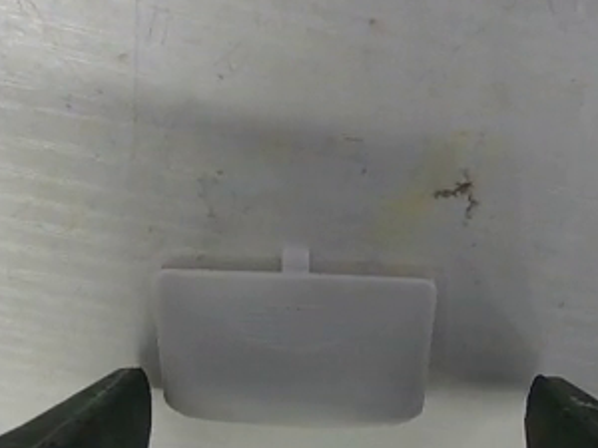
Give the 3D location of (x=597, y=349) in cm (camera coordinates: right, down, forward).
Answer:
(5.7, 2.4, 14.5)

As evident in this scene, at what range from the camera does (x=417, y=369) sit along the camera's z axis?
0.492ft

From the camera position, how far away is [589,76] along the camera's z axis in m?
0.12

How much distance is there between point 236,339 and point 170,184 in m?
0.04

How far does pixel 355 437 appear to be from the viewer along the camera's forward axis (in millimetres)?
163

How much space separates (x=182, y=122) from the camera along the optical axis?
0.406 ft

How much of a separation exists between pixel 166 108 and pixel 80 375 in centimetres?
6.3

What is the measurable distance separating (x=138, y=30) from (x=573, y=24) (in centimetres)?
6.2

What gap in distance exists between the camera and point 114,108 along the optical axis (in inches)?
4.85

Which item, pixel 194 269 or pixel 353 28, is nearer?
pixel 353 28

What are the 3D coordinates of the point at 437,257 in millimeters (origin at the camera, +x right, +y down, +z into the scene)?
(24, 6, 135)

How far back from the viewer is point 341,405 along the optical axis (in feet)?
0.51

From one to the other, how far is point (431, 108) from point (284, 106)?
2.2 cm

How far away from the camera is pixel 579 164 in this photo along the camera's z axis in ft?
0.40

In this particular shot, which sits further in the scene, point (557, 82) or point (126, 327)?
point (126, 327)

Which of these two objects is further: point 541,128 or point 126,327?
point 126,327

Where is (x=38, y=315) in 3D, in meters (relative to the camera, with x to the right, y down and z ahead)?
(-0.048, 0.017, 0.148)

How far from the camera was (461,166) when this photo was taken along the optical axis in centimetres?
12.5

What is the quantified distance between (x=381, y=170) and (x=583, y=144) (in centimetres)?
3.2

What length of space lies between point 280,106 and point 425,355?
0.188 ft

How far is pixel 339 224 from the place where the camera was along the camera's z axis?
13.2 centimetres
